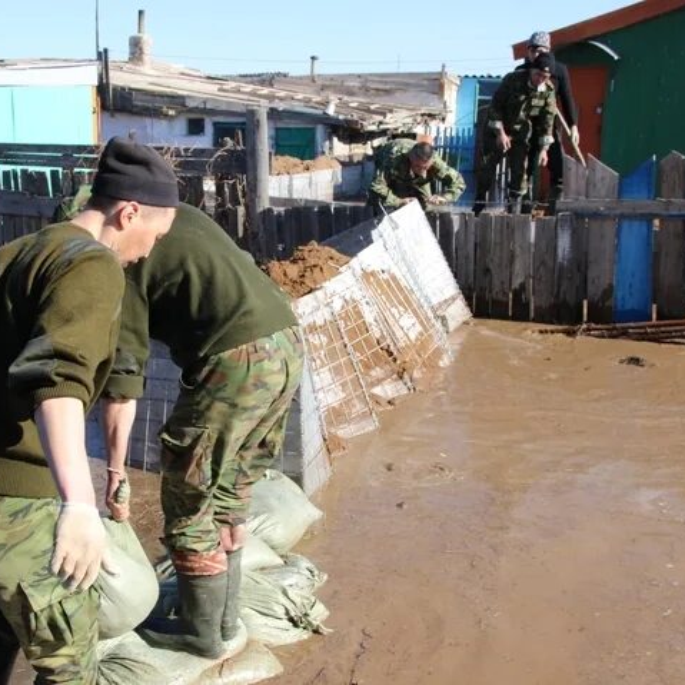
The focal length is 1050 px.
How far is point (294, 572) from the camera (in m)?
3.877
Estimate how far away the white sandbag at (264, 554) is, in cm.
389.6
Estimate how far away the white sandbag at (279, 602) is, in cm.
360.5
